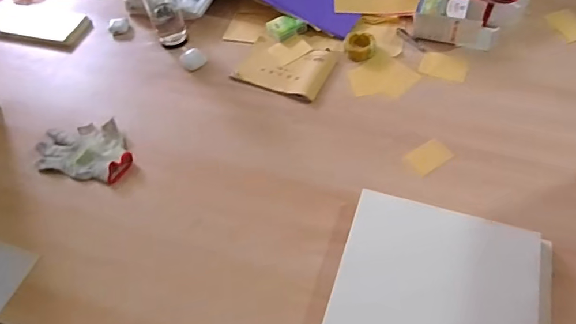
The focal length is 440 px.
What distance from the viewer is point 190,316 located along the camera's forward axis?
653 mm

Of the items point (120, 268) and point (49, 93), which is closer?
point (120, 268)

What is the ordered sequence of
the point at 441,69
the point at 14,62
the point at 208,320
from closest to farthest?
the point at 208,320 < the point at 441,69 < the point at 14,62

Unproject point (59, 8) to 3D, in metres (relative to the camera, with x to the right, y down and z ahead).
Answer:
(-0.574, -0.385, 1.101)

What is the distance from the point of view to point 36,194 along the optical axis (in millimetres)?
788

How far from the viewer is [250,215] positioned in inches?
28.94

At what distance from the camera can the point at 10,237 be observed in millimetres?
941

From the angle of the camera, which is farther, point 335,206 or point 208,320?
point 335,206

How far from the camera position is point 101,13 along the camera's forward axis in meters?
1.08

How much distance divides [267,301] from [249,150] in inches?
10.96

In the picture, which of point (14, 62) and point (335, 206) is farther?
point (14, 62)

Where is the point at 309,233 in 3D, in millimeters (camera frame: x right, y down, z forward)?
(36, 115, 702)

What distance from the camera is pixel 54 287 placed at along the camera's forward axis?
0.67m

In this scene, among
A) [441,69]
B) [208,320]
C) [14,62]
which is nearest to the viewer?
[208,320]

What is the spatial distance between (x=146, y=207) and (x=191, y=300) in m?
0.18

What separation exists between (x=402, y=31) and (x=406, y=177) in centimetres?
38.9

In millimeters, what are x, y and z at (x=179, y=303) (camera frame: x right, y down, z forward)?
(-162, 211, 661)

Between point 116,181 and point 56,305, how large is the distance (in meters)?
0.22

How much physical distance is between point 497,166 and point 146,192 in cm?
59.8

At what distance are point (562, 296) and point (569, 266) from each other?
48 millimetres

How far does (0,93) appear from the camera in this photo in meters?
0.92

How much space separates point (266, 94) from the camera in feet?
2.87

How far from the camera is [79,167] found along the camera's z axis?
0.80 meters
